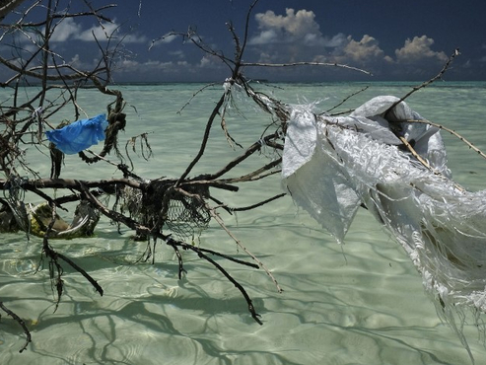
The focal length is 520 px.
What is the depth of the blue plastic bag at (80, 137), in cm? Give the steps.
Opposite edges: (49, 141), (107, 121)
Physical span ≈ 28.1 cm
Span in pixels = sqrt((107 - 49)^2 + (141 - 121)^2) = 61 px
Depth = focal length * physical span / span in pixels = 520 * 28.1 / 61 = 239.5 cm
